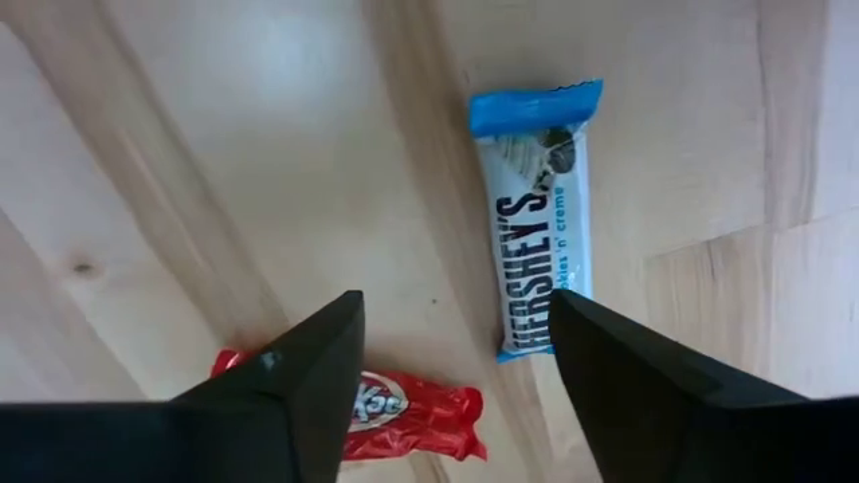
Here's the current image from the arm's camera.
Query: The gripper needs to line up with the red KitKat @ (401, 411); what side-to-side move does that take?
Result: 0.7 in left
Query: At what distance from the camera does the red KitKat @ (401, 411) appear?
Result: 5.5 in
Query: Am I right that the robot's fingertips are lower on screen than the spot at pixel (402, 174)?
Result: yes
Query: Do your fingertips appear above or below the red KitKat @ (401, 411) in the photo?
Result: above
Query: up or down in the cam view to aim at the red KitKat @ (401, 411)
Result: down
